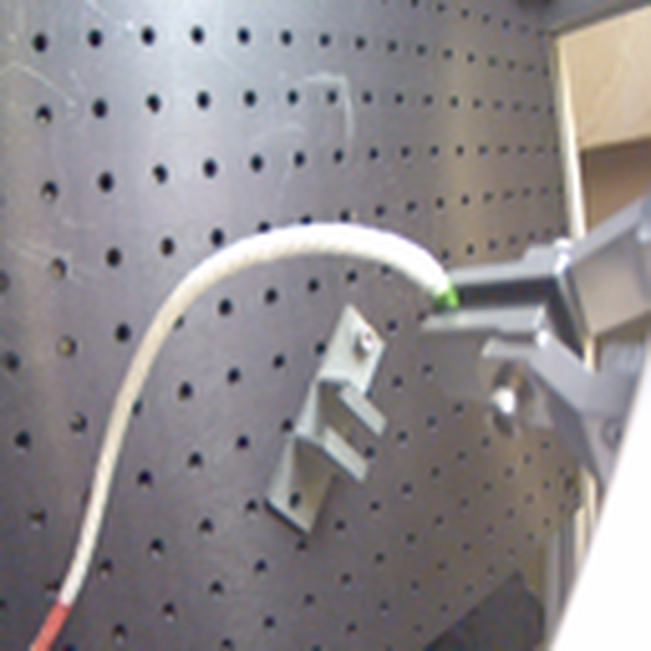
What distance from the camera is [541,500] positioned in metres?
0.404

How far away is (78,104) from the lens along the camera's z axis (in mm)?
205

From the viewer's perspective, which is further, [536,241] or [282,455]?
[536,241]

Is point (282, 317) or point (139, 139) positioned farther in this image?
point (282, 317)

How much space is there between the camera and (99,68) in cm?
21.0

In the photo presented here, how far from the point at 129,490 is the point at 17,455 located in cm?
5.1

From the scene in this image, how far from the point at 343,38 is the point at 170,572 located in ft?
0.756

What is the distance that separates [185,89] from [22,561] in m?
0.175

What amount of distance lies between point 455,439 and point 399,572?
0.075 metres

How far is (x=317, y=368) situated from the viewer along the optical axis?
278 mm

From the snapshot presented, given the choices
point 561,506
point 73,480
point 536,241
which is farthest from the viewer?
point 561,506

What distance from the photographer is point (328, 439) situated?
247 millimetres

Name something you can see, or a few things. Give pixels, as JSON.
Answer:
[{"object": "fixture", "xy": [333, 419]}, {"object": "cable", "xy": [231, 267]}]

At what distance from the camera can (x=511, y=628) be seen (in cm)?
100.5

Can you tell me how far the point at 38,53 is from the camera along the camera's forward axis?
0.194m

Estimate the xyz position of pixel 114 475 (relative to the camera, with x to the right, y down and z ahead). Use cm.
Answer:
(-9.4, 4.8, 21.7)

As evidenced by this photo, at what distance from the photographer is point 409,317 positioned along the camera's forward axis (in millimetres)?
315

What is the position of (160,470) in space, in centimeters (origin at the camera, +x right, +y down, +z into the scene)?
(-7.6, 4.8, 22.9)
